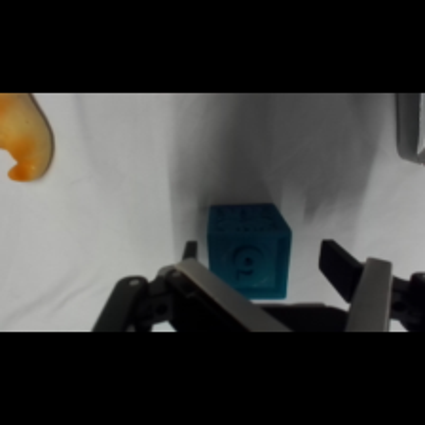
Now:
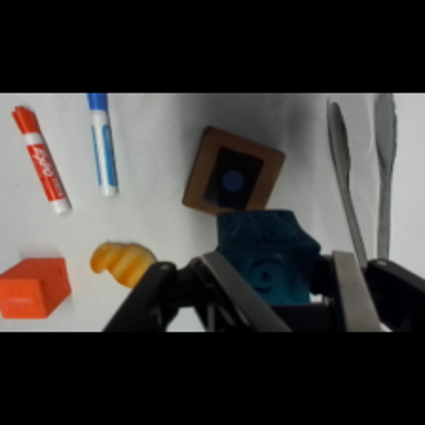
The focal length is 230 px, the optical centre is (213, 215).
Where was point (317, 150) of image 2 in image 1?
out of view
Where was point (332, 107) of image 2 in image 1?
out of view
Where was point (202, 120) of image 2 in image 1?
out of view
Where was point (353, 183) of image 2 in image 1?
out of view
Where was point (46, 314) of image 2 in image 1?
out of view
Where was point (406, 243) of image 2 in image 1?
out of view
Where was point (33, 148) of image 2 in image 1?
out of view
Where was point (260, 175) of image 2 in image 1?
out of view
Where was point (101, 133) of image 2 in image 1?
out of view
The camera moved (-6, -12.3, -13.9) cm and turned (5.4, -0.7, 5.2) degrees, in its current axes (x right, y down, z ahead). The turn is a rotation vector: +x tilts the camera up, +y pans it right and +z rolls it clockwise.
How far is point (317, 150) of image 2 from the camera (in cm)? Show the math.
Same point in image 1: out of view, so can't triangulate
Depth by eye ≈ 27.0 cm
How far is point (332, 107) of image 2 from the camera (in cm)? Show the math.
Same point in image 1: out of view, so can't triangulate
Depth by eye ≈ 25.6 cm
